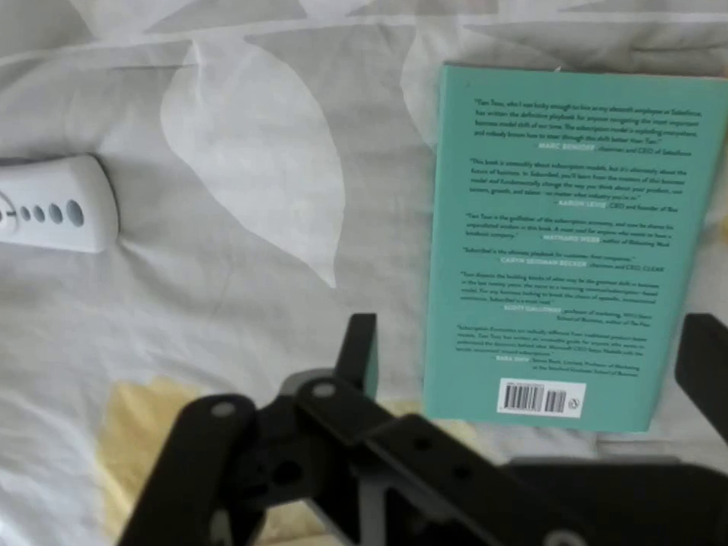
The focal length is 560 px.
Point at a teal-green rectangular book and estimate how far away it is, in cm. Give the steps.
Pixel: (566, 251)
Opposite edges: (568, 428), (588, 73)
Size in pixels = sqrt((588 - 568)**2 + (428 - 73)**2) = 356 px
Physical size ~ 24.0 cm
Distance = focal length * physical size / size in pixels = 560 * 24.0 / 356 = 37.8 cm
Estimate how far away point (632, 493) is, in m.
0.09
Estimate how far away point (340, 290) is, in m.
0.38
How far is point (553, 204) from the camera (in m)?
0.34
